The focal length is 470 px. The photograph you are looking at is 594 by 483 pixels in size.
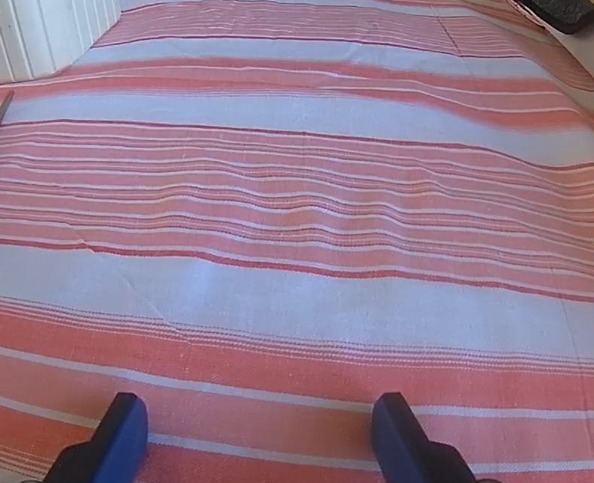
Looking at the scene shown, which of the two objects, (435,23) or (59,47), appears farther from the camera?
(435,23)

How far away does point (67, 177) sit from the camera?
7.23 inches

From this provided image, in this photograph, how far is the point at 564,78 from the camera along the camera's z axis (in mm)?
282

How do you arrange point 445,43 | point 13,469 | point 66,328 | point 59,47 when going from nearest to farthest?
point 13,469 → point 66,328 → point 59,47 → point 445,43

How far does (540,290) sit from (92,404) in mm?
155

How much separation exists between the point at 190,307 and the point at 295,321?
0.109ft

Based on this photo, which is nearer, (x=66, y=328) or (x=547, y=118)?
(x=66, y=328)

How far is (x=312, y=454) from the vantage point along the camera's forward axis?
11.2 centimetres

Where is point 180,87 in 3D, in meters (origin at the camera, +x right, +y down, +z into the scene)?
(-0.062, -0.085, 0.236)

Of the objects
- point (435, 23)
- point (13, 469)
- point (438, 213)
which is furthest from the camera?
point (435, 23)

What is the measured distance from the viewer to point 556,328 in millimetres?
142

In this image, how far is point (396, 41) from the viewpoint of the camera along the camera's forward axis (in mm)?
289

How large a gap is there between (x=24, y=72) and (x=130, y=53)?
0.233 feet

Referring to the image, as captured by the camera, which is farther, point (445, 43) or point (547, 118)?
point (445, 43)

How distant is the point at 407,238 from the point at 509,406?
0.071m

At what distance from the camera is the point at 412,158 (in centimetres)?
20.0

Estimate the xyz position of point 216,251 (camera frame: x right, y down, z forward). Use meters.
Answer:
(-0.027, 0.003, 0.158)

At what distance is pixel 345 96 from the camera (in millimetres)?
234

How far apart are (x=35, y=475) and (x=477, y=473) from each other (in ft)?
0.398

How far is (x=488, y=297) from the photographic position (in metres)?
0.150

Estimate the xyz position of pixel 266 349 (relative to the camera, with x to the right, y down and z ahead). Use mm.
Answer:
(-9, 31, 133)

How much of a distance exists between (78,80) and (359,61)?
0.169m

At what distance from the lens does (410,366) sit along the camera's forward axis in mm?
131
